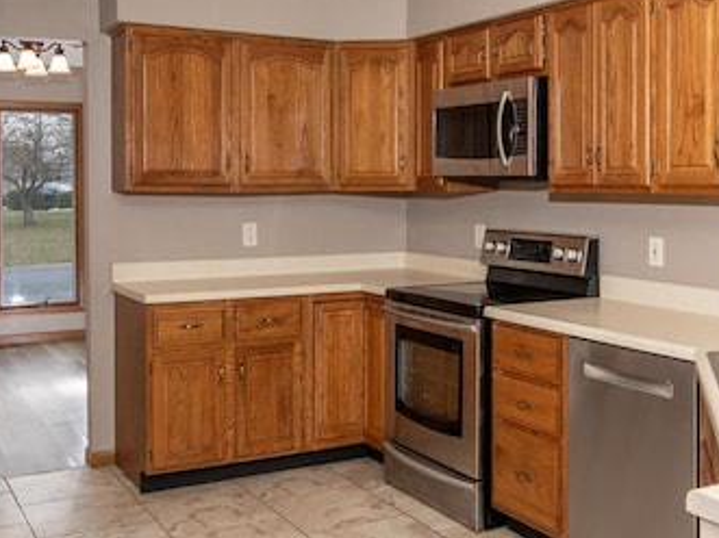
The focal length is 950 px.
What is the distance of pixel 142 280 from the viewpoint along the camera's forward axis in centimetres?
469

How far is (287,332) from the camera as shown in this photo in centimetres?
447

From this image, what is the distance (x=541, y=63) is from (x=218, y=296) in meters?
1.74

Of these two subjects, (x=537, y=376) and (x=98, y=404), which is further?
(x=98, y=404)

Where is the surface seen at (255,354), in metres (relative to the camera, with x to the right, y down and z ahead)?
(-0.48, 0.39, 4.41)

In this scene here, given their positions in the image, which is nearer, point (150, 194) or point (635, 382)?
point (635, 382)

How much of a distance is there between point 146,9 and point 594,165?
218 cm

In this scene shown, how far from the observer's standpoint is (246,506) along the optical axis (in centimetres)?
409

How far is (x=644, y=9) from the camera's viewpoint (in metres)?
3.31

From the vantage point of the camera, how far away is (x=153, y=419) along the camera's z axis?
4.23 metres

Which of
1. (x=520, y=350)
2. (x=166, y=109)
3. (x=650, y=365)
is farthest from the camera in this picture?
(x=166, y=109)

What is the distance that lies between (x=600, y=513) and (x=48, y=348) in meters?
5.95

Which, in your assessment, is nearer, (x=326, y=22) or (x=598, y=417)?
(x=598, y=417)

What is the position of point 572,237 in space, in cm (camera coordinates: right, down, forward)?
(92, -14, 405)

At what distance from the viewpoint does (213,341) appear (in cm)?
432

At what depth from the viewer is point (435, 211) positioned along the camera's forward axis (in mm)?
5059

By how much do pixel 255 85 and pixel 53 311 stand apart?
14.7 ft

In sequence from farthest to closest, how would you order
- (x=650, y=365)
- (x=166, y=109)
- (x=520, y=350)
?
1. (x=166, y=109)
2. (x=520, y=350)
3. (x=650, y=365)

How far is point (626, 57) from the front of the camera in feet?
11.2

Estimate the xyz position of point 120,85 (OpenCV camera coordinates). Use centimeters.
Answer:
(-111, -86, 445)

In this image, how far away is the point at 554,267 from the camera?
409cm

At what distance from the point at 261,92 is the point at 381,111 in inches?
23.9

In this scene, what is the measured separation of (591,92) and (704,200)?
587 mm
